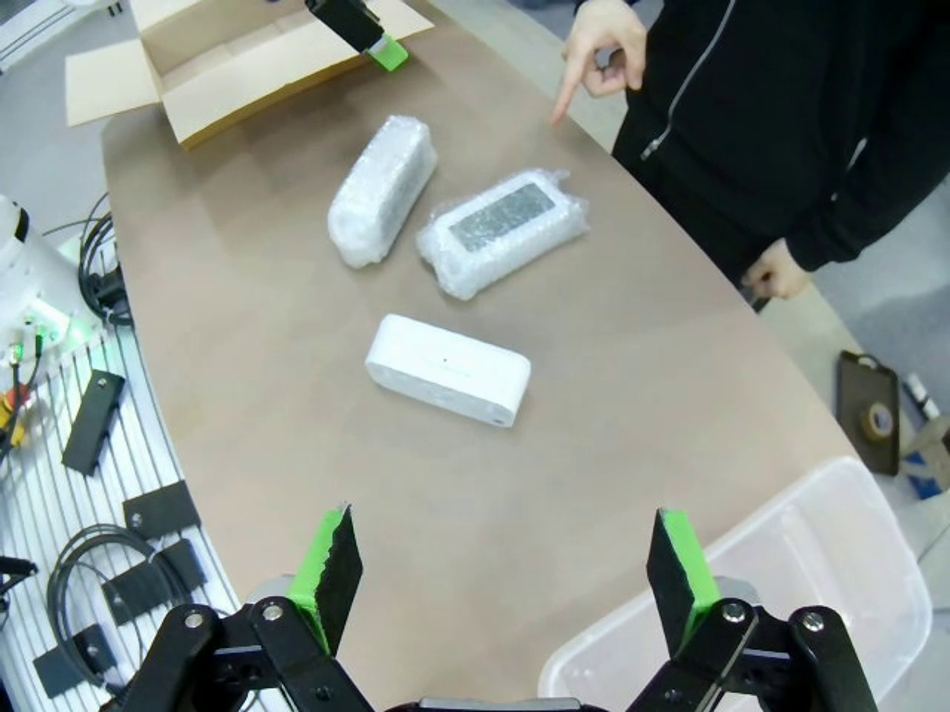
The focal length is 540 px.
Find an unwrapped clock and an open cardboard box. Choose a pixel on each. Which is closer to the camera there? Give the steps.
Unwrapped clock: at (449, 370), depth ≈ 43.3 cm
Open cardboard box: at (224, 51), depth ≈ 73.2 cm
Comparison: 43.3 < 73.2
Closer to the camera: unwrapped clock
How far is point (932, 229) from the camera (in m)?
1.831
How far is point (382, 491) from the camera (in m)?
0.463
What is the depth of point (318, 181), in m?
0.605
